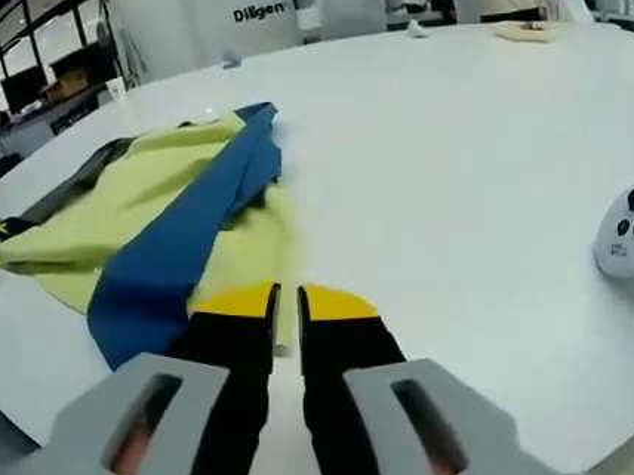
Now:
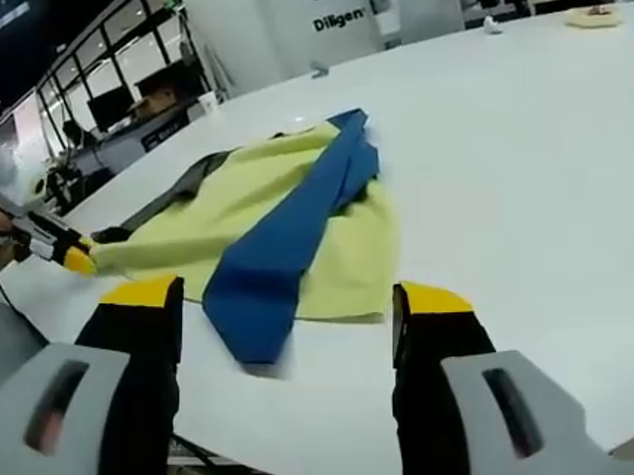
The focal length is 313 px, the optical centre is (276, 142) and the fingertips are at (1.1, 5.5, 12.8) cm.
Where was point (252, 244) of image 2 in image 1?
[141, 250]
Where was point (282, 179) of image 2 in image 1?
[181, 173]
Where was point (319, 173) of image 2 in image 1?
[217, 171]
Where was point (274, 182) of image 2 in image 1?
[174, 176]
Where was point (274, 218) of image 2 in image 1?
[168, 217]
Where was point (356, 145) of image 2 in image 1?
[259, 143]
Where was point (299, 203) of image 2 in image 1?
[194, 203]
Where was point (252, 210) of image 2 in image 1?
[148, 207]
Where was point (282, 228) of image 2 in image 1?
[174, 229]
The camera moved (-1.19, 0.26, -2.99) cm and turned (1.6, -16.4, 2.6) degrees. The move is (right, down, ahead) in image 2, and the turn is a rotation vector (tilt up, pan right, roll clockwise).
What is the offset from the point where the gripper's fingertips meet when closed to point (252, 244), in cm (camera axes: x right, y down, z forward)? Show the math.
In image 1: (141, 250)
Lens distortion: too large to triangulate
Depth ≈ 25.6 cm
Right of the camera ≈ -2.1 cm
Down from the camera ≈ 8.8 cm
Offset = (right, down, depth) − fingertips = (-2.1, 8.8, 25.6) − (1.1, 5.5, 12.8) = (-3.2, 3.3, 12.8) cm
Is that point where the fingertips would close? no
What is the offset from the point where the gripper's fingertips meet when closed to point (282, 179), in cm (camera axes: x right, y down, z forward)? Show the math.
In image 1: (181, 173)
Lens distortion: small
With the camera's turn undone = (181, 173) rotated by (-1.6, 16.4, -2.6) degrees = (275, 183)
Disparity in x = 275 − 282 = -7 px, too small to triangulate
Depth ≈ 39.5 cm
Right of the camera = (x − centre x) × depth / focal length = (282 − 276) × 39.5 / 313 = 0.8 cm
Down from the camera = (y − centre y) × depth / focal length = (179 − 142) × 39.5 / 313 = 4.7 cm
Offset = (right, down, depth) − fingertips = (0.8, 4.7, 39.5) − (1.1, 5.5, 12.8) = (-0.3, -0.8, 26.7) cm
Is that point where the fingertips would close? no
